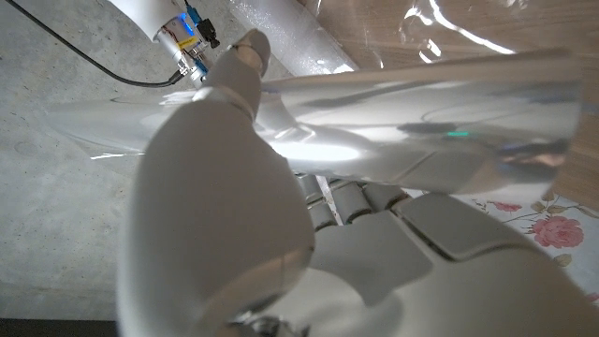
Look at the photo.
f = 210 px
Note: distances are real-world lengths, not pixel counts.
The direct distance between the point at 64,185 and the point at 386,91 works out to 106.4 cm.
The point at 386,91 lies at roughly 8.1 cm from the camera.
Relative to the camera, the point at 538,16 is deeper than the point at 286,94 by 11.8 cm.
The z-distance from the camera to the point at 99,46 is 60.6 cm.
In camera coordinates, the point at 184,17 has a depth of 34.8 cm.
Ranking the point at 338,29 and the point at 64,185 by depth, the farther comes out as the point at 64,185.
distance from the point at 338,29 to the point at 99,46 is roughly 68.1 cm
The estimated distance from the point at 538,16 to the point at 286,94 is 30.2 cm.
